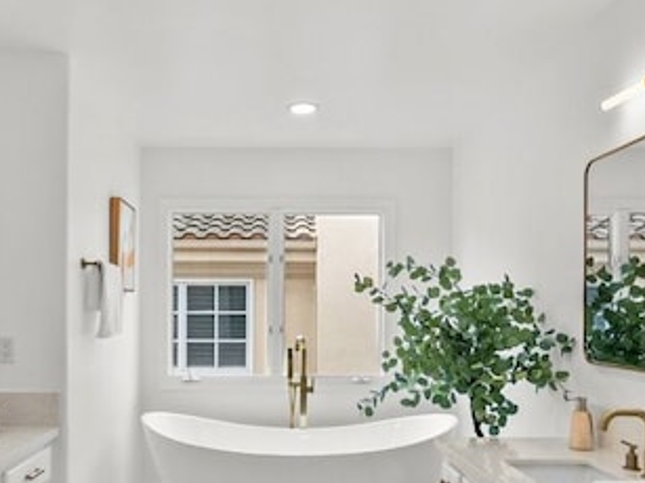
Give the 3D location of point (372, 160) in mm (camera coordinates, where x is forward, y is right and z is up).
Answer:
(4618, 323, 528)

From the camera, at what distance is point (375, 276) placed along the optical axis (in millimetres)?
4649

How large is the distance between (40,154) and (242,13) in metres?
1.05

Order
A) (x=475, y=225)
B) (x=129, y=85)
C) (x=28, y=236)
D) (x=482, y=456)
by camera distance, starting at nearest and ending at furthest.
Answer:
(x=482, y=456), (x=28, y=236), (x=129, y=85), (x=475, y=225)

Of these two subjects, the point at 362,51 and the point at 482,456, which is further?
the point at 362,51

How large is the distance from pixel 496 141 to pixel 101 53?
207 cm

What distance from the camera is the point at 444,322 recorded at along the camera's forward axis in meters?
2.83

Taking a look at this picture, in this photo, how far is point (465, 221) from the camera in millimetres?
4306

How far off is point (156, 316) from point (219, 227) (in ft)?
2.46

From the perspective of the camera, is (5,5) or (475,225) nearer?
(5,5)

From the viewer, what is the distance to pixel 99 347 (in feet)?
10.7

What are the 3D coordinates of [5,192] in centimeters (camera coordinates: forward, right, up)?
(280, -137, 21)

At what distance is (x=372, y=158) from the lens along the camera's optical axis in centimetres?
462

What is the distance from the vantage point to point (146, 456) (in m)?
4.28

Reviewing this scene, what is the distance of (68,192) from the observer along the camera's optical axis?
2.82 meters

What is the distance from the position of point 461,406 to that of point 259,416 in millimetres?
1301

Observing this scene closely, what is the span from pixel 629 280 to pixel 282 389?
2.59m

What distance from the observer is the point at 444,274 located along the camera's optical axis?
123 inches

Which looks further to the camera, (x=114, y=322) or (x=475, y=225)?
(x=475, y=225)

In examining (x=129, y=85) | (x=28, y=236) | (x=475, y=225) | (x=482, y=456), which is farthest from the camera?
(x=475, y=225)

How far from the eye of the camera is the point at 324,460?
10.6ft

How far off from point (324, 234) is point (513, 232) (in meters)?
1.80

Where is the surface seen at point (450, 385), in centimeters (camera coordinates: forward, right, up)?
(272, 51, -59)
